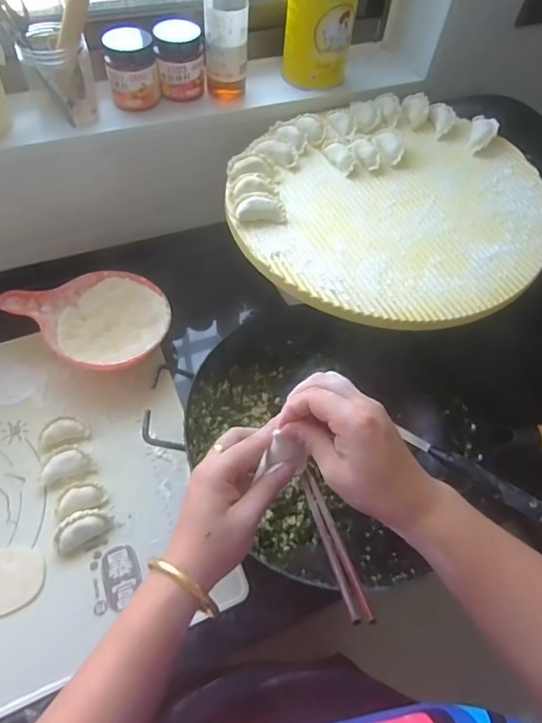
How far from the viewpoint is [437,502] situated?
324 millimetres

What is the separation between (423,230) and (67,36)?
1.631 feet

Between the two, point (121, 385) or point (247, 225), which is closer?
point (247, 225)

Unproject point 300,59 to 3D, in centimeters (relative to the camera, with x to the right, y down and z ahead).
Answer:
(4.4, -44.9, 66.0)

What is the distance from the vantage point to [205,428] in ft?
1.818

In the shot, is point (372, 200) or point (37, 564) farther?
point (372, 200)

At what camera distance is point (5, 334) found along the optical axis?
71.1 centimetres

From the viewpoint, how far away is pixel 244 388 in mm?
625

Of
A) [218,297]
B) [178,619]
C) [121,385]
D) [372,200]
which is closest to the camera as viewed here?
[178,619]

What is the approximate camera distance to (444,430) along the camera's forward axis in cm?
59.2

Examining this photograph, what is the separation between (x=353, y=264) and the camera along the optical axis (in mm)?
528

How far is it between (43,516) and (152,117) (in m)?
0.555

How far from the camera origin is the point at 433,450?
0.530 metres

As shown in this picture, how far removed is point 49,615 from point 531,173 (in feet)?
2.524

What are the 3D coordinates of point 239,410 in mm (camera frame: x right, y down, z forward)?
(-42, 62, 615)

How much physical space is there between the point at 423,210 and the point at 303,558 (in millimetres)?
431

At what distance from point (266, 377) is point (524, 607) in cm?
39.3

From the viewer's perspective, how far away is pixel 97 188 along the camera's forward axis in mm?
830

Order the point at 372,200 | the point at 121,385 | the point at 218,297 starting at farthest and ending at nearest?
the point at 218,297 → the point at 121,385 → the point at 372,200

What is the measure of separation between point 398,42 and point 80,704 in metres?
0.941

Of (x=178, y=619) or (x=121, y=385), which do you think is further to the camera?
(x=121, y=385)

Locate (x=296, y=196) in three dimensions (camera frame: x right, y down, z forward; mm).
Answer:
(33, -212, 583)

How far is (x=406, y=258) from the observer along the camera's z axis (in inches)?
21.11
